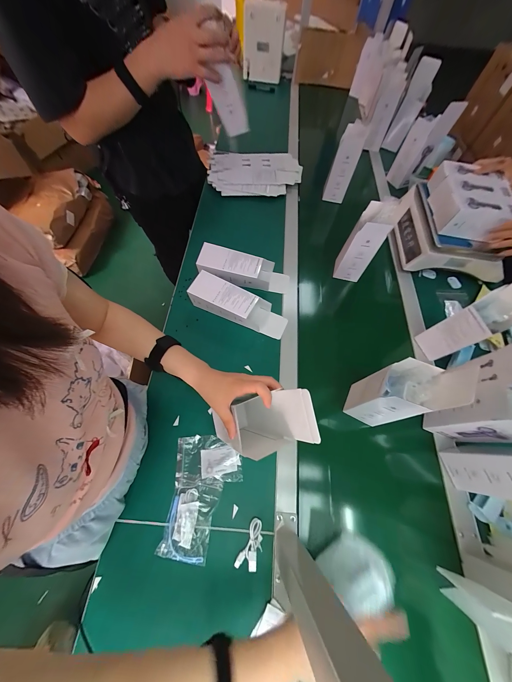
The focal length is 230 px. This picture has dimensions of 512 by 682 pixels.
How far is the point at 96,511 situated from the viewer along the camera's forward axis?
348 millimetres

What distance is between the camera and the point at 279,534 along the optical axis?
1.369 ft

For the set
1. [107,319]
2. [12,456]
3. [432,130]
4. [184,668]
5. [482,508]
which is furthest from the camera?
[432,130]

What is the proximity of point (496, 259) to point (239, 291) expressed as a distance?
66.2 centimetres

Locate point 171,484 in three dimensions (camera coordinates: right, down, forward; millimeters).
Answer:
(-179, 305, 494)

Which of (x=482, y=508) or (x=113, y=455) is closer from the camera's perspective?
(x=113, y=455)

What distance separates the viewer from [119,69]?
476 mm

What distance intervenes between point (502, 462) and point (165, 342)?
1.896ft

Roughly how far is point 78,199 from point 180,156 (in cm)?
123.3

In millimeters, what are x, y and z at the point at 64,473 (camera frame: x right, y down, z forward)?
(-173, 120, 210)

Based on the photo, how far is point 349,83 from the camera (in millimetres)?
1125

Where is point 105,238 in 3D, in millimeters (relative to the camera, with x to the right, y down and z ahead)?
(-1139, -779, 1758)

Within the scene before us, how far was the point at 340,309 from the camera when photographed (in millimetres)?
1008

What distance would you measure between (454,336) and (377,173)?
2.580 feet

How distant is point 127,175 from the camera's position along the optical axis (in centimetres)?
66.4

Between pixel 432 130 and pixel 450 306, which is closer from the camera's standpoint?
pixel 450 306

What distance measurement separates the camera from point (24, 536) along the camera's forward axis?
17.6cm

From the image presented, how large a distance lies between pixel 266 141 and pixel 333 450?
3.697 ft

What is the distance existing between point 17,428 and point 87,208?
1.876m

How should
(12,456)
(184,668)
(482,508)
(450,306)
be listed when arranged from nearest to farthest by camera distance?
(12,456), (184,668), (482,508), (450,306)

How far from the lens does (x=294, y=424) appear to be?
32.7 cm

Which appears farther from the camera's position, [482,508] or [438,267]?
[438,267]

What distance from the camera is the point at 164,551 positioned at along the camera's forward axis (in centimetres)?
40.1
